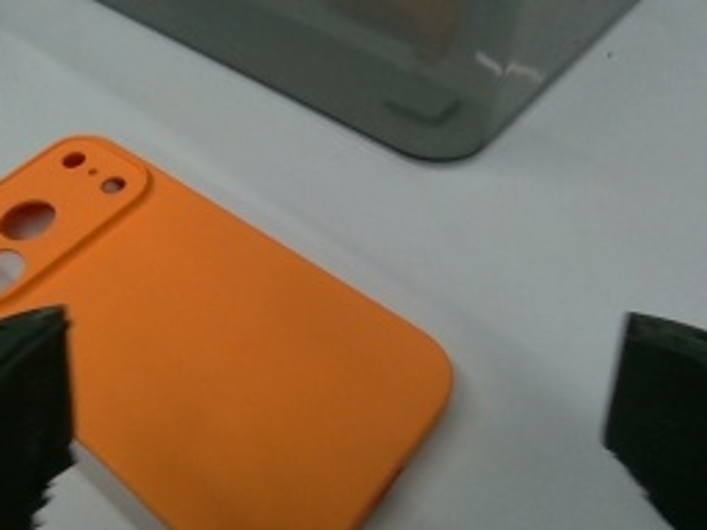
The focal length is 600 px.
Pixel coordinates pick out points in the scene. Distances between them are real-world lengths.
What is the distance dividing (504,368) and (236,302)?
0.235 feet

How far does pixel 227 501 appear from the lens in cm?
12.5

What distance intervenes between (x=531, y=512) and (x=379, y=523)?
1.33 inches

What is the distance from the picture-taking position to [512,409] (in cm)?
15.3

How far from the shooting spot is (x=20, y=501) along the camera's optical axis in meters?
0.066

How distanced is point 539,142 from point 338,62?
0.083 meters

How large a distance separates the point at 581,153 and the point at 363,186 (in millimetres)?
76

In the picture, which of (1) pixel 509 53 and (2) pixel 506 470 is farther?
(1) pixel 509 53

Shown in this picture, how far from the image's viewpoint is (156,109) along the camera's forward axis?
0.224 meters

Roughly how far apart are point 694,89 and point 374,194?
5.17 inches

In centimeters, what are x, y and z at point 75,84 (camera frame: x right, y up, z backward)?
(-11.2, 7.4, -23.3)

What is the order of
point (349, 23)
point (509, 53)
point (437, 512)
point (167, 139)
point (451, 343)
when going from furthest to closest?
point (349, 23) → point (167, 139) → point (509, 53) → point (451, 343) → point (437, 512)

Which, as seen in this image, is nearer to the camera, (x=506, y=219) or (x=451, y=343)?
(x=451, y=343)

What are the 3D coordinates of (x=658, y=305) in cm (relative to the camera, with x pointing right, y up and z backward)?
(8.3, -1.1, -17.6)

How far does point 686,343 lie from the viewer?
3.18 inches

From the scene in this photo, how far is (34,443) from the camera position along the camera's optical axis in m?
0.069

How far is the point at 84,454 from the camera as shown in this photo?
0.455 feet

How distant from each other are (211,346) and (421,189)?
0.296 feet

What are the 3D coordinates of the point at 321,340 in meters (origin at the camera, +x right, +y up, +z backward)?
(-0.008, -0.019, -0.150)

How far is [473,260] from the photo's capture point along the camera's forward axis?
183 millimetres

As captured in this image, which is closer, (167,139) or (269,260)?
(269,260)

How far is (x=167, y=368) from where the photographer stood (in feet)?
0.471

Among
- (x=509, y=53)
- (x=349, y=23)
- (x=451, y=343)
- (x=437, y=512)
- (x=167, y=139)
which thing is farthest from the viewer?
(x=349, y=23)
